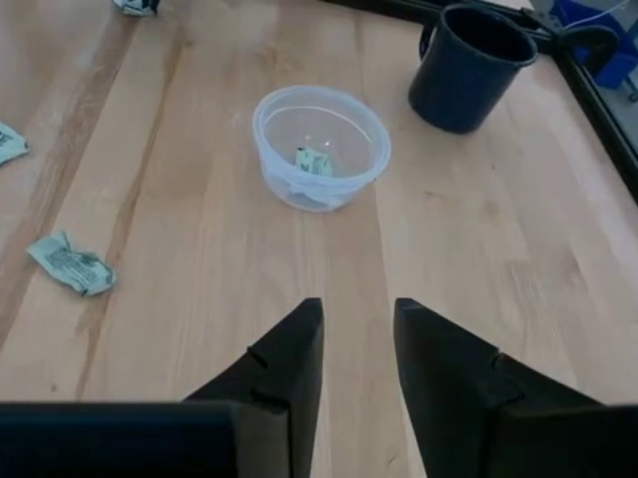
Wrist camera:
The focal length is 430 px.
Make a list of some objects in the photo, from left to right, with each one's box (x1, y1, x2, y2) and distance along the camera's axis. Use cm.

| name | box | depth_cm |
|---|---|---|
| crumpled green wrapper | [27, 231, 117, 296] | 26.3 |
| clear plastic bowl | [253, 86, 391, 212] | 35.6 |
| dark blue mug | [408, 3, 538, 133] | 38.1 |

